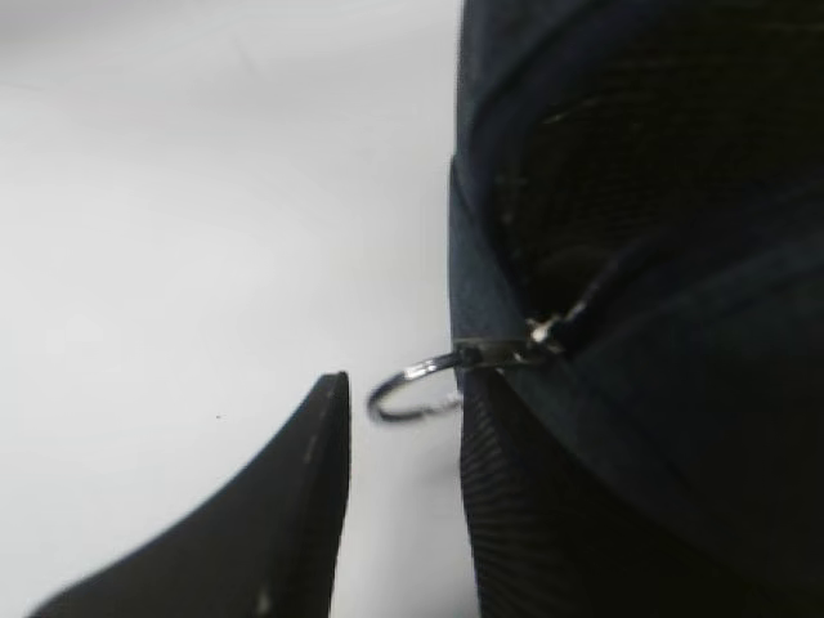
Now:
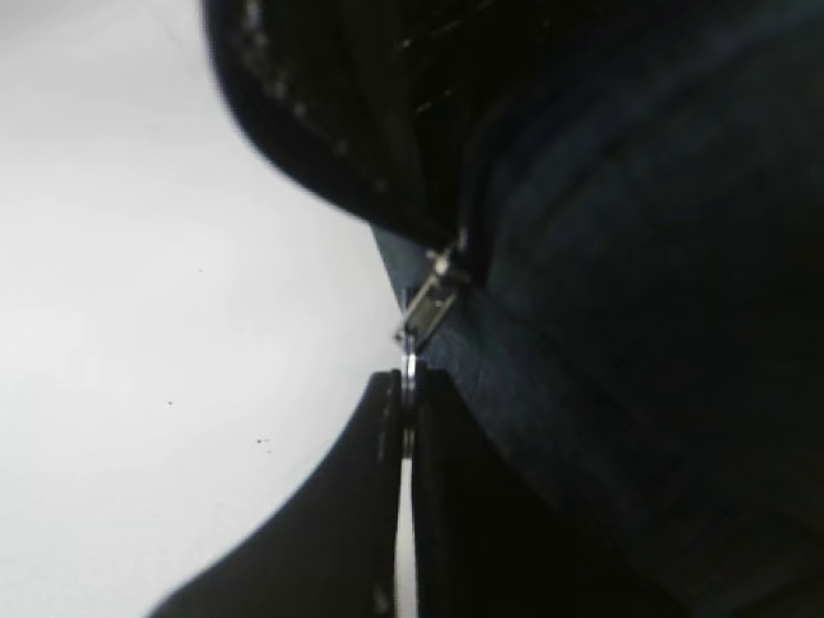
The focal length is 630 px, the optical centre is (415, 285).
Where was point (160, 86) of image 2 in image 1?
[232, 104]
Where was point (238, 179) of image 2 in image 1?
[299, 204]
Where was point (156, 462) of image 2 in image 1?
[198, 467]
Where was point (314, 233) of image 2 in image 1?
[367, 266]
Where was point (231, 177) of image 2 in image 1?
[292, 200]
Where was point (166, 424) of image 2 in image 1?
[211, 430]
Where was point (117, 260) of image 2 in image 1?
[178, 265]
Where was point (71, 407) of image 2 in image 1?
[121, 401]
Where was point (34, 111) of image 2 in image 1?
[110, 110]
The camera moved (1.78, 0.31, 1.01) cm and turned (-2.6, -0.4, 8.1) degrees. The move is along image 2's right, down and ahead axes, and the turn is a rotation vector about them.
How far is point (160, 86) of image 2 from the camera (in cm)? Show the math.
In image 1: (232, 104)
Lens distortion: small
With the camera's turn undone = (232, 104) rotated by (2.6, 0.4, -8.1) degrees = (208, 101)
Disparity in x = 208 − 160 = 48 px
Pixels from centre = 208 − 415 = -207 px
Depth = (focal length × move right − pixels from centre × move ahead) / disparity = (630 × 1.78 − (-207) × 1.01) / 48 = (1121.4 − (-209.07)) / 48 = 1330.47 / 48 = 27.7 cm
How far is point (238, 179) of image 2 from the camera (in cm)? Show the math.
In image 1: (299, 204)
Lens distortion: small
With the camera's turn undone = (299, 204) rotated by (2.6, 0.4, -8.1) degrees = (290, 192)
Disparity in x = 290 − 238 = 52 px
Pixels from centre = 290 − 415 = -125 px
Depth = (focal length × move right − pixels from centre × move ahead) / disparity = (630 × 1.78 − (-125) × 1.01) / 52 = (1121.4 − (-126.25)) / 52 = 1247.65 / 52 = 24.0 cm
